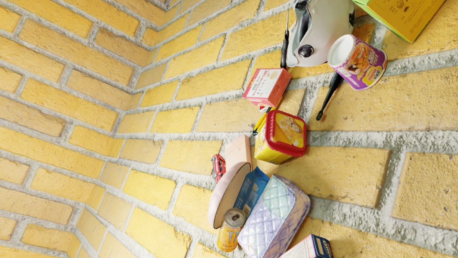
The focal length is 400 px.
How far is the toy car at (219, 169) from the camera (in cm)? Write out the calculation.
Edge pixels: (215, 154), (217, 182)
Actual span: about 9.1 cm
Span in pixels = sqrt((217 - 215)^2 + (182 - 154)^2) = 28 px
Distance = focal length * actual span / span in pixels = 400 * 9.1 / 28 = 130.0 cm
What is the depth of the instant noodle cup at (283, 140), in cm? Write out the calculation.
Edge pixels: (277, 109), (277, 164)
Actual span: about 14.2 cm
Span in pixels = 164 - 109 = 55 px
Distance = focal length * actual span / span in pixels = 400 * 14.2 / 55 = 103.3 cm
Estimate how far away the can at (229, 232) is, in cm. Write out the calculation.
Edge pixels: (237, 208), (223, 251)
Actual span: about 11.8 cm
Span in pixels = sqrt((237 - 223)^2 + (251 - 208)^2) = 45 px
Distance = focal length * actual span / span in pixels = 400 * 11.8 / 45 = 104.9 cm
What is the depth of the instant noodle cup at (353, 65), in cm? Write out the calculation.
Edge pixels: (329, 49), (381, 77)
Actual span: about 13.5 cm
Span in pixels = sqrt((381 - 329)^2 + (77 - 49)^2) = 59 px
Distance = focal length * actual span / span in pixels = 400 * 13.5 / 59 = 91.5 cm
